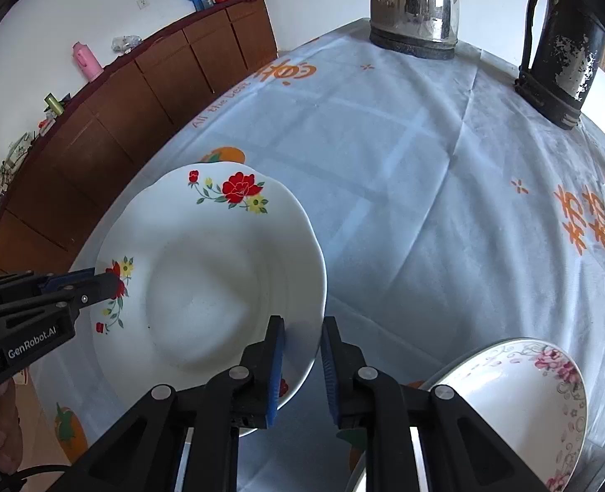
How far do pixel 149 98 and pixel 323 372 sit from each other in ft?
6.082

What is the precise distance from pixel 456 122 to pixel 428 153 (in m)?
0.076

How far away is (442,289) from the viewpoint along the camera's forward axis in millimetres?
149

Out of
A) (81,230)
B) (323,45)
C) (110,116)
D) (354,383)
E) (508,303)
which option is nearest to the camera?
(354,383)

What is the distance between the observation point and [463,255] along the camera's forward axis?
0.514 feet

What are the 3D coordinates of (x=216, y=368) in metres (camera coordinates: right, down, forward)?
(-0.052, 0.073, 0.135)

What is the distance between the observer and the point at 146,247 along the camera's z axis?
163 mm

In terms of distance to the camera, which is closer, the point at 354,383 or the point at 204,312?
the point at 354,383

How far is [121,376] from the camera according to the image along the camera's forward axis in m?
0.122

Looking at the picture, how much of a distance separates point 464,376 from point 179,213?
203 mm

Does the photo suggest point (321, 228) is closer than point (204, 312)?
No

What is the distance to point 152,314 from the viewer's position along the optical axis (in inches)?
6.07

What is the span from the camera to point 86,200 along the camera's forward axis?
122.7 centimetres

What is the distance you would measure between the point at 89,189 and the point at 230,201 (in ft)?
5.755

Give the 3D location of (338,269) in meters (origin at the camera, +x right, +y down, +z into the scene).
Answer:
(0.024, 0.015, 0.167)

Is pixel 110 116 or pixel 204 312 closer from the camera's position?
pixel 204 312

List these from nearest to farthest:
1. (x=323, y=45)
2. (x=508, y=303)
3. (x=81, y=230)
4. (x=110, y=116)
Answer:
(x=508, y=303) → (x=323, y=45) → (x=110, y=116) → (x=81, y=230)

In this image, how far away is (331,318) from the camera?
0.112 meters

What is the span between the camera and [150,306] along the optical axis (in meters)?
0.156

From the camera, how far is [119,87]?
103.3 centimetres

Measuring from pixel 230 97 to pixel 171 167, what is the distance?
12.8 centimetres

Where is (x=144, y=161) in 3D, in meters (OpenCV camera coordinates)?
(-1.128, -0.618, 1.502)

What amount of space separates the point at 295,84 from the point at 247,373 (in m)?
0.319
